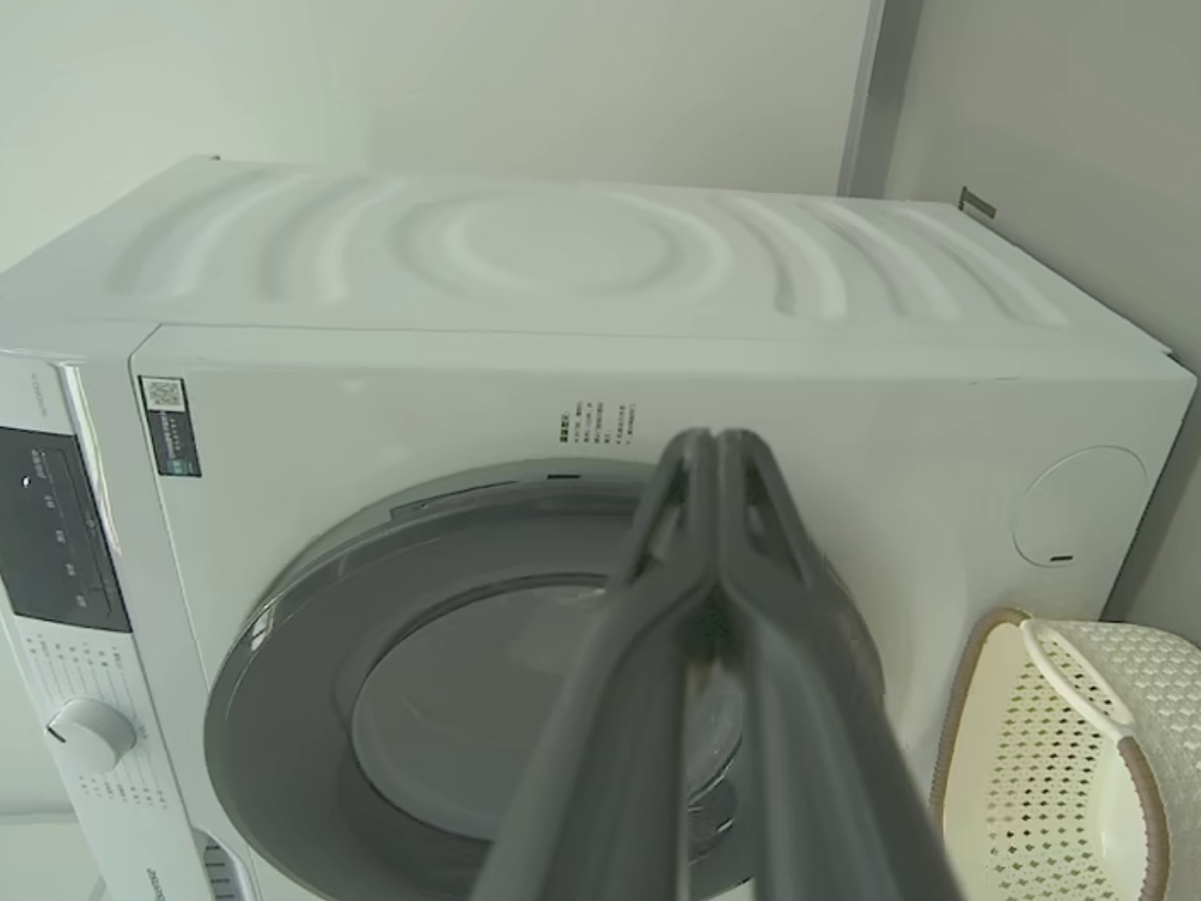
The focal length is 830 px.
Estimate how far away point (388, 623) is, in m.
0.545
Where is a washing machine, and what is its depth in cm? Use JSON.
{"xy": [319, 391], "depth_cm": 48.5}
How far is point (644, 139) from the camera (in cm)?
109.8
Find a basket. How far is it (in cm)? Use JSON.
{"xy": [1070, 843], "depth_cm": 68.6}
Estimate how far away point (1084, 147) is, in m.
0.736
